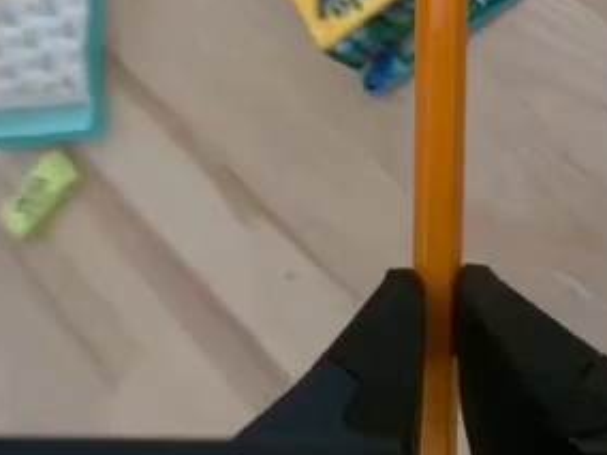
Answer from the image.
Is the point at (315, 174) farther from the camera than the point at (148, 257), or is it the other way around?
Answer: the point at (148, 257)
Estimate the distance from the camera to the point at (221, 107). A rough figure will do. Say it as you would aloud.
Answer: thirty-one centimetres
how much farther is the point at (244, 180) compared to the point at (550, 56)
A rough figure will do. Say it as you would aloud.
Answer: seven centimetres
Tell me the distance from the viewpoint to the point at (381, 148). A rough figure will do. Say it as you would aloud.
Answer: twenty-seven centimetres
